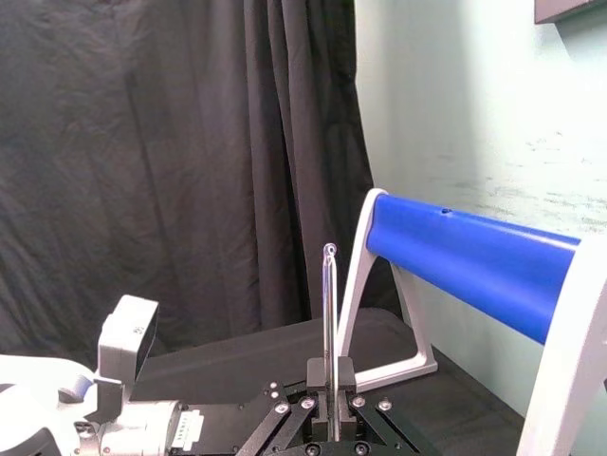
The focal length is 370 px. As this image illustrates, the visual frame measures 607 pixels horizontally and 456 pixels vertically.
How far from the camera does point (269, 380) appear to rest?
0.56 meters

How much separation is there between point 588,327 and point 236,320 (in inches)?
40.47

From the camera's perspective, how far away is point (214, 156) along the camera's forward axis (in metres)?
1.08

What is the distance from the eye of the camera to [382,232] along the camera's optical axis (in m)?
0.44

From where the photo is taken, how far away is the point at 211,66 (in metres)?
1.04

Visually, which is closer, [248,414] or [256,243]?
[248,414]

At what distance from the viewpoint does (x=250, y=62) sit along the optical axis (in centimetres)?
94.4

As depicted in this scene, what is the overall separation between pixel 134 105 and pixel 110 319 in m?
1.02

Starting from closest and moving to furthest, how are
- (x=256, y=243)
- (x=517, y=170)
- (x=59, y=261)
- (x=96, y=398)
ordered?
1. (x=96, y=398)
2. (x=517, y=170)
3. (x=256, y=243)
4. (x=59, y=261)

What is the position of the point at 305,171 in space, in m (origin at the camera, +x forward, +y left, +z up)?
(0.843, 0.003, 0.141)

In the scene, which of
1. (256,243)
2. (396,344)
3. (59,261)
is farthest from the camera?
(59,261)

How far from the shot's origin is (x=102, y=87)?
42.01 inches

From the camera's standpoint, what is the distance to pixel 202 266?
1.17 m

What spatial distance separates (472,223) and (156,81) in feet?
3.41

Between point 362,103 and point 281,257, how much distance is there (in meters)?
0.64

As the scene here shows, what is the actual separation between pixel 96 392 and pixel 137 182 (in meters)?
0.98

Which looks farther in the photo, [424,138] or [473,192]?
[424,138]

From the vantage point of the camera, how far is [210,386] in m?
0.57

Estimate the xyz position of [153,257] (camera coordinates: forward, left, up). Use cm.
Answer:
(116.9, 48.3, -7.5)

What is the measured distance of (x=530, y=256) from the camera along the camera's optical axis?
246 millimetres

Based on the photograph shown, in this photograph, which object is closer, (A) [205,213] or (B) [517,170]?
(B) [517,170]

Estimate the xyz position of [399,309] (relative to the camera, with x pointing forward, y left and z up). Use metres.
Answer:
(1.133, -0.281, -0.228)

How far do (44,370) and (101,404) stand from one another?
11.4cm
